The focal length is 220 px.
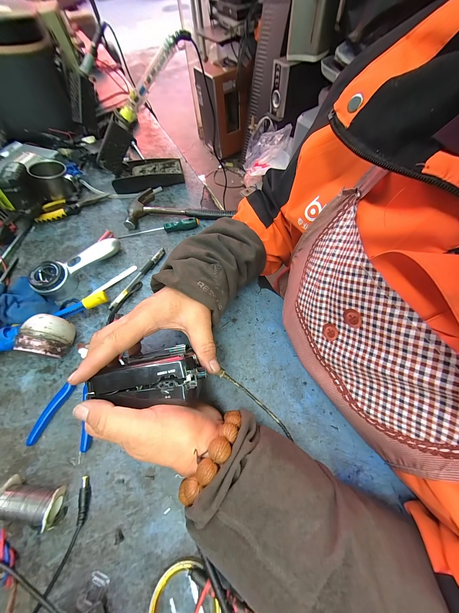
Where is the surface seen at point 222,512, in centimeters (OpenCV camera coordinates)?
(-0.5, 15.4, 16.4)

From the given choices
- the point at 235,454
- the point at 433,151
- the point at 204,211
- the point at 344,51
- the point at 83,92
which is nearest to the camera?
the point at 433,151

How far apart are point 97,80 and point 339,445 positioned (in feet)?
4.263

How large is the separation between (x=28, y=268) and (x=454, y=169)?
602 millimetres

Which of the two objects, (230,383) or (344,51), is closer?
(230,383)

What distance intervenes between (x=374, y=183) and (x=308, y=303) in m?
0.118

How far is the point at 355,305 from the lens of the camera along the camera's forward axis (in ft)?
0.594

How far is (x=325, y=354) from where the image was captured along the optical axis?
21.9 cm

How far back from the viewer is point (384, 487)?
251 millimetres

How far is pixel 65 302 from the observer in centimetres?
38.1

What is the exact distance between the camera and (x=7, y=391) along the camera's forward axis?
32.1 cm

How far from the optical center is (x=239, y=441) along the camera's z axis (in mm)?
189

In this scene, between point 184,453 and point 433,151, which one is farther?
point 184,453

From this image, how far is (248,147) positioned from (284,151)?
0.285 m

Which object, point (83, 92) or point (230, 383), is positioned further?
point (83, 92)

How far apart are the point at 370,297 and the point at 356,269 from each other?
2.4 centimetres

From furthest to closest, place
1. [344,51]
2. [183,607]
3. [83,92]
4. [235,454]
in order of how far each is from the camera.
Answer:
1. [344,51]
2. [83,92]
3. [183,607]
4. [235,454]

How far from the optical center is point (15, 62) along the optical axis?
558mm

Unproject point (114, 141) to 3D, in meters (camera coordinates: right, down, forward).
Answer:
(-0.229, -0.329, 0.434)

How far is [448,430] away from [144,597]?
0.324 meters

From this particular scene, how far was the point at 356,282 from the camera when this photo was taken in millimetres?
176

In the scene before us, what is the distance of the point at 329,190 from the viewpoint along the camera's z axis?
239 millimetres

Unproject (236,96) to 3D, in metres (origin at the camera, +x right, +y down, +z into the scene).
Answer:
(0.053, -1.581, 1.644)
